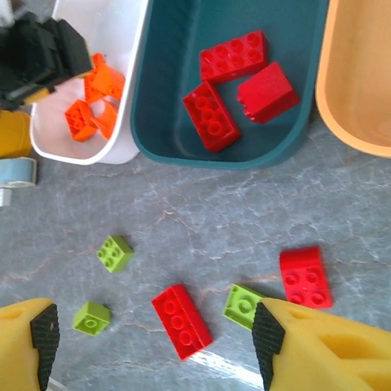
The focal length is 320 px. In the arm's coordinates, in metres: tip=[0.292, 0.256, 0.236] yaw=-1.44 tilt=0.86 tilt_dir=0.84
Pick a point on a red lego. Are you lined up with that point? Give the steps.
Red lego: at (181, 320)
Going straight down, the gripper lands at: (307, 270)
Error right in the image ~ -0.117 m
Error up in the image ~ -0.053 m
Image right, in the arm's axes = (cos(yaw), sin(yaw)) = (cos(-1.44), sin(-1.44)) = (0.130, -0.991)
Image up, in the arm's axes = (-sin(yaw), cos(yaw)) = (0.991, 0.130)
Move = error right * image right + error up * image up = -0.117 * (0.130, -0.991) + (-0.053) * (0.991, 0.130) = (-0.068, 0.109) m
Target = tip + move = (0.292, 0.256) + (-0.068, 0.109) = (0.224, 0.365) m
Length of the move = sqrt((-0.068)**2 + 0.109**2) = 0.128 m
Lined up (within 0.02 m)? 0.128 >= 0.02, so no
